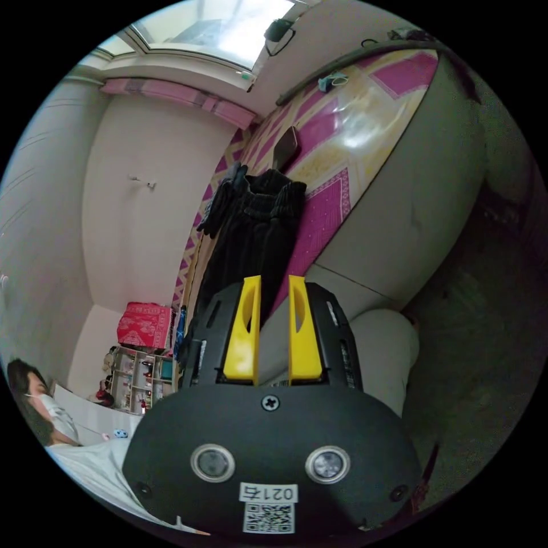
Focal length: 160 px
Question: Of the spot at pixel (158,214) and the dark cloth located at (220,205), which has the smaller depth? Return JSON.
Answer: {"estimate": "dark cloth located at (220,205)"}

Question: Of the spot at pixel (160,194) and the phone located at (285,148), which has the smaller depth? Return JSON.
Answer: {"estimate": "phone located at (285,148)"}

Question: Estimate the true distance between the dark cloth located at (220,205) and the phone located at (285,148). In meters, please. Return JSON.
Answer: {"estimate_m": 0.484}

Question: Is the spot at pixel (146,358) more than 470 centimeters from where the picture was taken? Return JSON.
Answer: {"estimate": false}

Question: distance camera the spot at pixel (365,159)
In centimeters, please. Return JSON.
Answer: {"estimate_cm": 19.1}

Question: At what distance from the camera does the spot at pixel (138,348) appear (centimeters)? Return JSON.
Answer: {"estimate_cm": 252.1}

